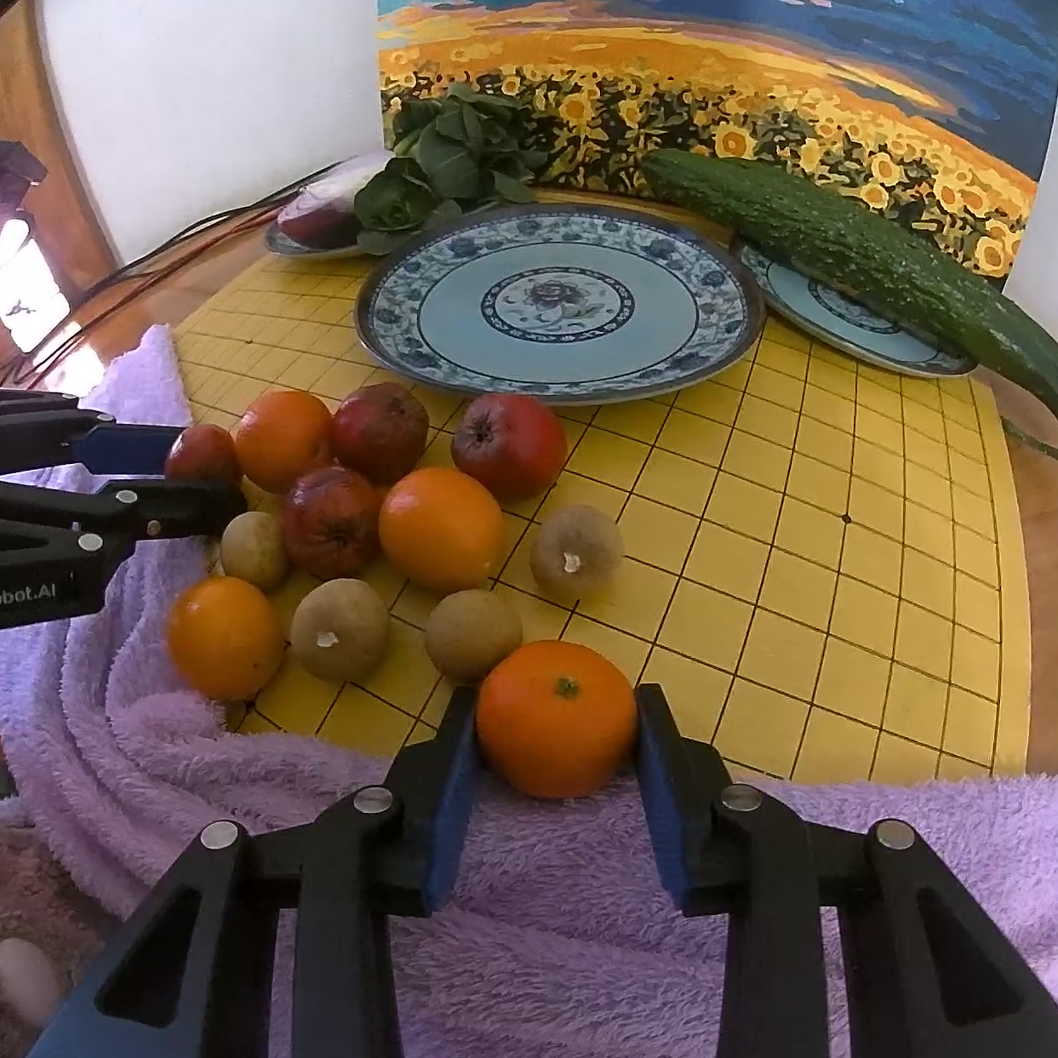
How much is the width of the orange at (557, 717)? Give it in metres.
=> 0.032 m.
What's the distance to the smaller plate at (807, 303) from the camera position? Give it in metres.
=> 0.219 m.
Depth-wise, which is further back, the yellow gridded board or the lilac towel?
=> The yellow gridded board.
